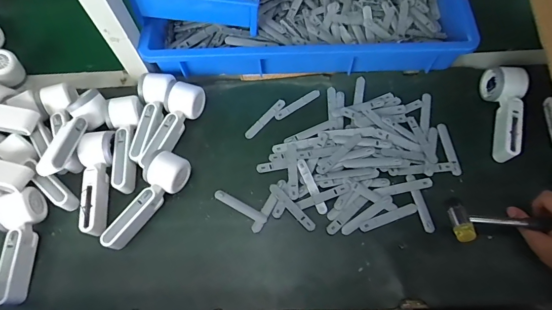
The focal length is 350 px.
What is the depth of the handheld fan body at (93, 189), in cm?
57.3
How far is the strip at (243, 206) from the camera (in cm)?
57.0
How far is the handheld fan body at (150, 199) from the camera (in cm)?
56.1
